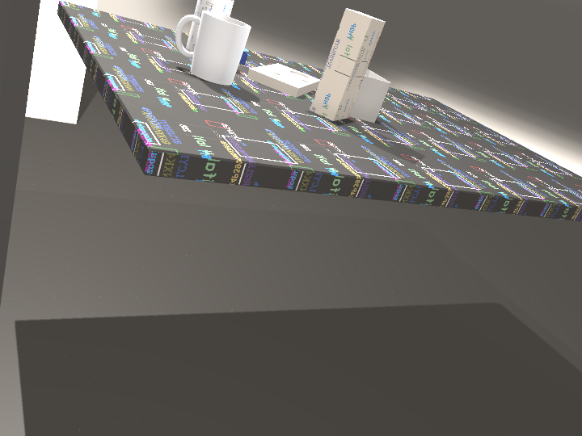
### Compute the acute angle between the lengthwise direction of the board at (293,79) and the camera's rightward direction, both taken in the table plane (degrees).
Around 73 deg

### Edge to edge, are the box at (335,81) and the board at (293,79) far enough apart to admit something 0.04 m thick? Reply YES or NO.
YES

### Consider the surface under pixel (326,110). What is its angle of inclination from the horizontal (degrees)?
Around 90 deg

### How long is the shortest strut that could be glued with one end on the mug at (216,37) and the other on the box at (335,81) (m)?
Around 0.14 m

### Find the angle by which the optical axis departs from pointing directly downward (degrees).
Around 67 deg

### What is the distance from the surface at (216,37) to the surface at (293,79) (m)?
Around 0.23 m

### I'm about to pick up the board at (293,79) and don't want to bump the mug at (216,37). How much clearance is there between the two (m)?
Around 0.07 m

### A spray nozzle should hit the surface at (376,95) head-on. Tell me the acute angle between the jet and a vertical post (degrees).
Around 90 deg

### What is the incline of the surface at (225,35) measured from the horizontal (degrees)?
Around 88 deg

